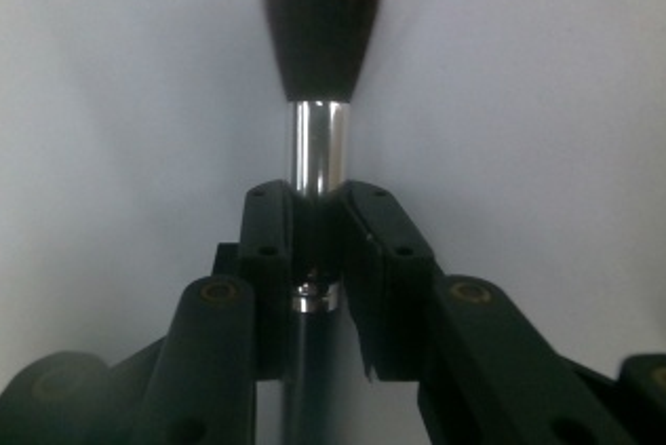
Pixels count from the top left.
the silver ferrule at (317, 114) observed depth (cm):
8.4
